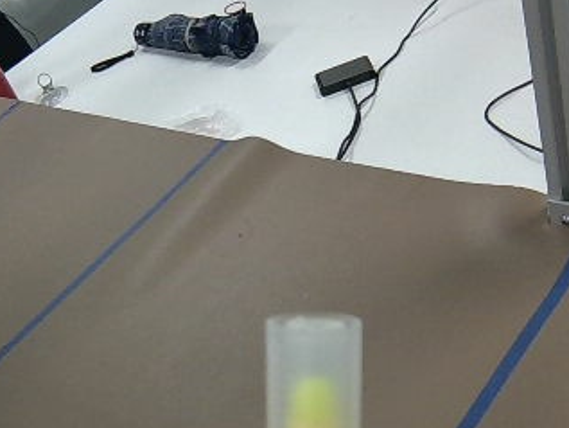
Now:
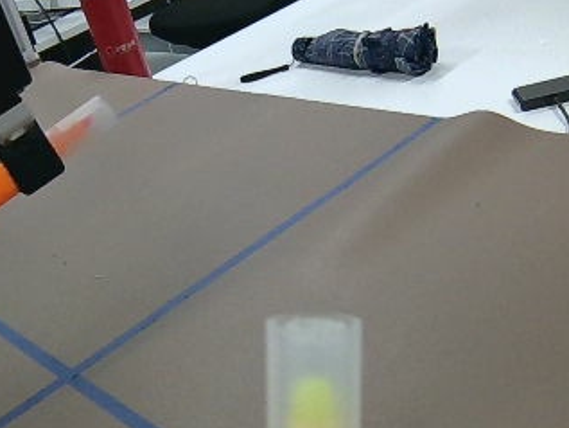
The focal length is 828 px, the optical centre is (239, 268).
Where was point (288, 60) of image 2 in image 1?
[132, 45]
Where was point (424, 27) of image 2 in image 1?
[242, 13]
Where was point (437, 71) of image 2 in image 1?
[259, 52]
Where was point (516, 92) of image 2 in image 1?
[318, 77]
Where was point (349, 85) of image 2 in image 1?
[184, 72]
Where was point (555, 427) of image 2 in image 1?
out of view
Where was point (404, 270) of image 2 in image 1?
[179, 305]
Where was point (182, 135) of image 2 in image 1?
[21, 166]
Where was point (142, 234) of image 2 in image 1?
out of view
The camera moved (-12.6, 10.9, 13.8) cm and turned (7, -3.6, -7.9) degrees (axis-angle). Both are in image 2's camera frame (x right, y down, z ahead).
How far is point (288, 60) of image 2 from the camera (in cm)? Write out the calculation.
Match in image 1: (132, 45)
Lens distortion: small
With the camera's turn undone = (132, 45) rotated by (-7, 3.6, 7.9) degrees = (210, 143)
Parallax in y = 143 - 60 = 83 px
Pixels from centre = 143 - 268 = -125 px
Depth = (focal length * move down - pixels from centre * move ahead) / parallax = (828 * 10.9 - (-125) * 13.8) / 83 = (9025.2 - (-1725)) / 83 = 10750.2 / 83 = 129.5 cm
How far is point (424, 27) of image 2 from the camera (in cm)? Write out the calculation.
Match in image 1: (242, 13)
Lens distortion: small
With the camera's turn undone = (242, 13) rotated by (-7, 3.6, 7.9) degrees = (320, 126)
Parallax in x = 320 - 424 = -104 px
Pixels from centre = 320 - 239 = 81 px
Depth = (focal length * move right - pixels from centre * move ahead) / parallax = (828 * (-12.6) - 81 * 13.8) / (-104) = (-10432.8 - 1117.8) / (-104) = -11550.6 / (-104) = 111.1 cm
